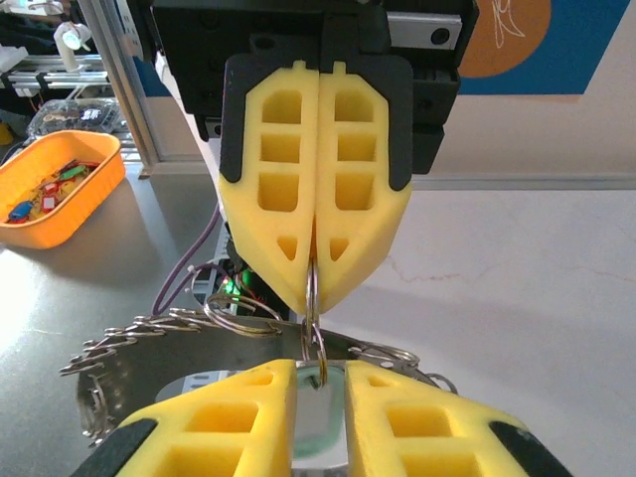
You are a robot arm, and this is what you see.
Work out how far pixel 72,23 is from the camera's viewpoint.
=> 96 cm
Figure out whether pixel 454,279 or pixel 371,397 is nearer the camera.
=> pixel 371,397
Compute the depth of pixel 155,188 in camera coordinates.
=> 70 cm
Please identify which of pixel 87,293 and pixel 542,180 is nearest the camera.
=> pixel 87,293
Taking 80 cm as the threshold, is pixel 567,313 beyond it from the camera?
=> no
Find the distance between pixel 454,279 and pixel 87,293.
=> 52 cm
